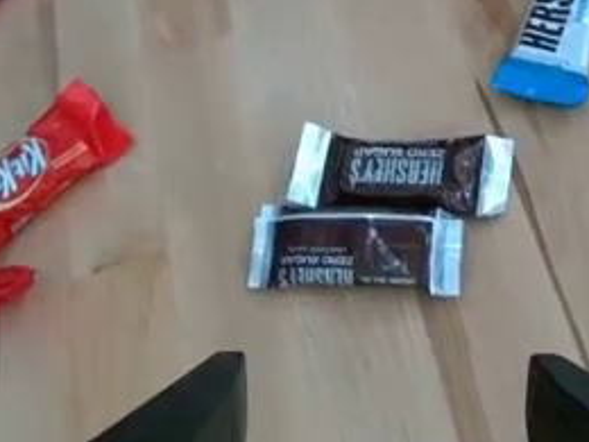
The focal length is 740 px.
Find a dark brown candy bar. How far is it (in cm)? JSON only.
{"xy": [451, 173], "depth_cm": 25.6}
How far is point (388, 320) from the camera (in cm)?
25.1
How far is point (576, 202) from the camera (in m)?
0.248
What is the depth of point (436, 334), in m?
0.244
